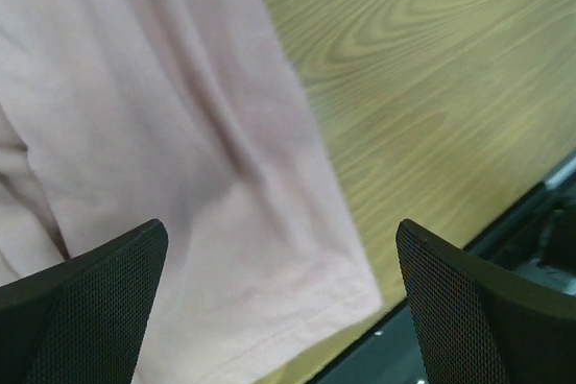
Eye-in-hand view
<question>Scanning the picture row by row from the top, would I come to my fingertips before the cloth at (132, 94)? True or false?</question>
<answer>False.</answer>
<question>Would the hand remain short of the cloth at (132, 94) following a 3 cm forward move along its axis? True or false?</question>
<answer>True.</answer>
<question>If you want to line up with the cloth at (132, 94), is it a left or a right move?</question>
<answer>Left.</answer>
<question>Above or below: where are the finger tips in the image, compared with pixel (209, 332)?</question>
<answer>Above.</answer>
